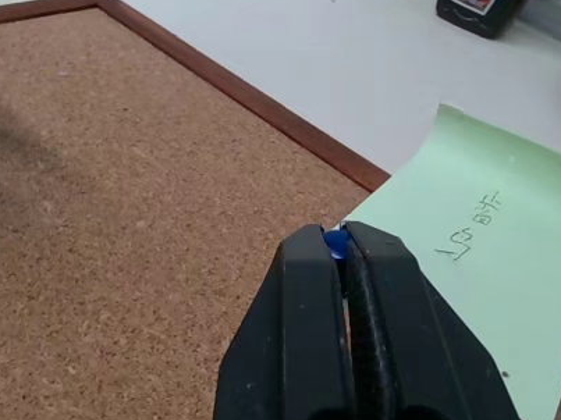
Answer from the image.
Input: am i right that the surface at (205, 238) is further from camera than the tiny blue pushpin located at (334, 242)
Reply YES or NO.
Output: YES.
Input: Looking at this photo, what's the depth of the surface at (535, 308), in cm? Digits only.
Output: 12.9
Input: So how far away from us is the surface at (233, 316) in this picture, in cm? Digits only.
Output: 18.6
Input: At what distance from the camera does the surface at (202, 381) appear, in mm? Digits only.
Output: 165
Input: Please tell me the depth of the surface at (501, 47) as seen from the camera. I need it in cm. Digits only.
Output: 45.6
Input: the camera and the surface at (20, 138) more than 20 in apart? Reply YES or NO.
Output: NO.
